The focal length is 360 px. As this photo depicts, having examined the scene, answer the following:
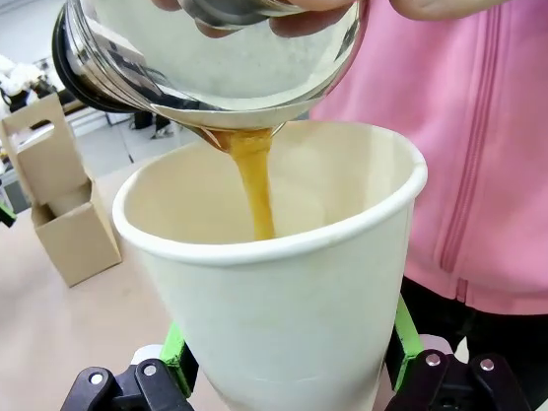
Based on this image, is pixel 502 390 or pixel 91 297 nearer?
pixel 502 390

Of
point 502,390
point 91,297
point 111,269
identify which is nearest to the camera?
point 502,390

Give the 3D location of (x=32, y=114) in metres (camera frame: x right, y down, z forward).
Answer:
(-0.313, -0.120, 0.382)

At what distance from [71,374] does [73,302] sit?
0.384 ft

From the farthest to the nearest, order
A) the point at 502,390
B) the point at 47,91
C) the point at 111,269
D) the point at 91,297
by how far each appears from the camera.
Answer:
1. the point at 47,91
2. the point at 111,269
3. the point at 91,297
4. the point at 502,390

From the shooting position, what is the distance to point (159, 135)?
3981 millimetres

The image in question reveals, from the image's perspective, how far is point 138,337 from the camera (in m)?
0.317

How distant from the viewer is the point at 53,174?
1.406 feet

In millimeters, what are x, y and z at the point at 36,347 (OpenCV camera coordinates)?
(-262, 155, 313)

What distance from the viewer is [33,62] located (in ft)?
15.000

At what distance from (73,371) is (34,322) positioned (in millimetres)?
118

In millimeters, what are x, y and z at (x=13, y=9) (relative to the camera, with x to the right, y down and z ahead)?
(-4156, -3191, 4014)

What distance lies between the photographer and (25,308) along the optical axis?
14.76 inches

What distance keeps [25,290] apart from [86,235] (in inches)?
5.70

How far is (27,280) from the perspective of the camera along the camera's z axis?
16.86 inches

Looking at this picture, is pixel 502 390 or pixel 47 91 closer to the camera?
pixel 502 390

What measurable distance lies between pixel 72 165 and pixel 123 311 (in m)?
0.224

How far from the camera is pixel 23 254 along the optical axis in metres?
0.497

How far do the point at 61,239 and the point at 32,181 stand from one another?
10.6 cm

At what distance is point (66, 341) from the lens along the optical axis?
0.319 meters

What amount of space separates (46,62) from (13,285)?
5.956 meters

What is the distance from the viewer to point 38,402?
249 mm
